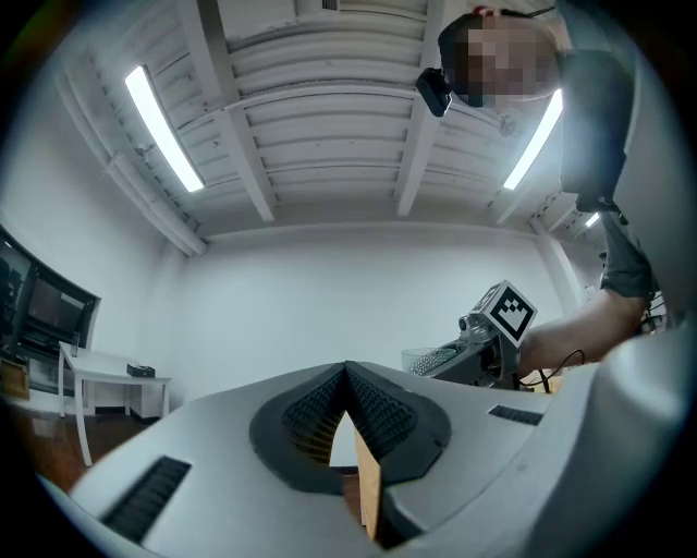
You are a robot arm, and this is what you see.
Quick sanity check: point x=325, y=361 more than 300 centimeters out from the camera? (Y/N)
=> N
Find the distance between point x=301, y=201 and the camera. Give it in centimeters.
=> Roughly 177.8 centimeters from the viewpoint.
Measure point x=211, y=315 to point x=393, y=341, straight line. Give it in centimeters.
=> Best guess: 190.4 centimeters.
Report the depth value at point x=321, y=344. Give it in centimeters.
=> Maybe 136.1 centimeters.
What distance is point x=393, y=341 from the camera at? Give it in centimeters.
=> Around 133.5 centimeters.
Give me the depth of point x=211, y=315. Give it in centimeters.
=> Estimated at 149.7 centimeters.
